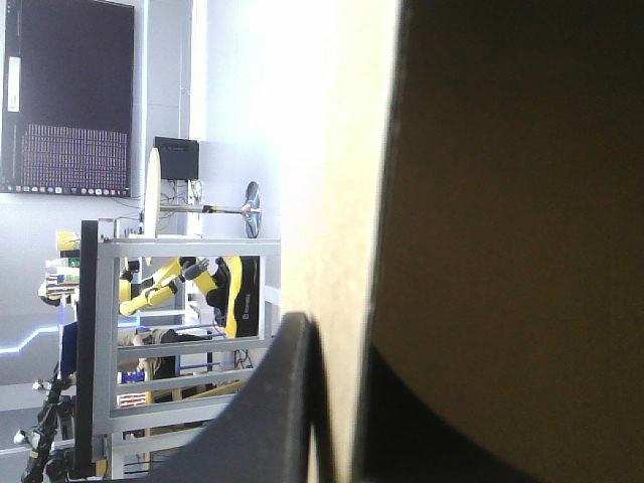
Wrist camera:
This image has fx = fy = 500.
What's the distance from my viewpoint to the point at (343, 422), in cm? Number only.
7.8

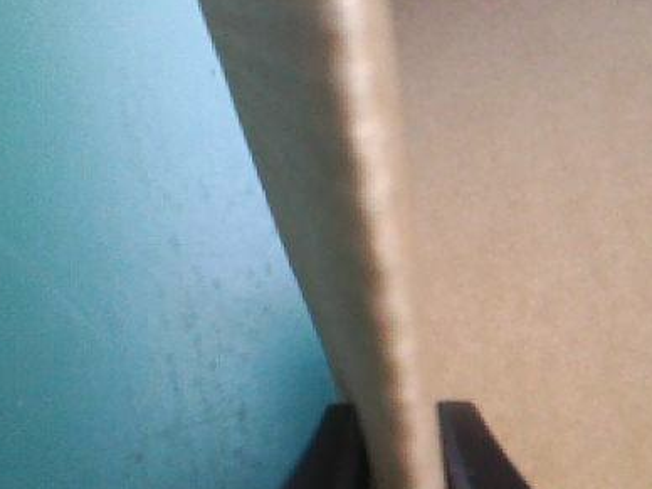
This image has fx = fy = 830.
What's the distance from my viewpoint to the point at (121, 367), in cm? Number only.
30.9

